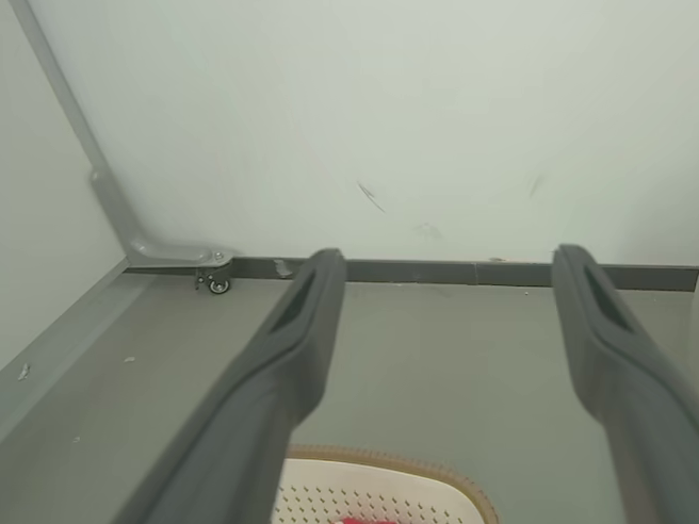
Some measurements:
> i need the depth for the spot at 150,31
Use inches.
32.8
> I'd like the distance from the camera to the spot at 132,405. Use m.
0.865
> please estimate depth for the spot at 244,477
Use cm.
7.2
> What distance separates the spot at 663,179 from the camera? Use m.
0.686
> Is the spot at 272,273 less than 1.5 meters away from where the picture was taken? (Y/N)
Y
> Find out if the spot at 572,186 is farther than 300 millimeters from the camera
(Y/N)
Y
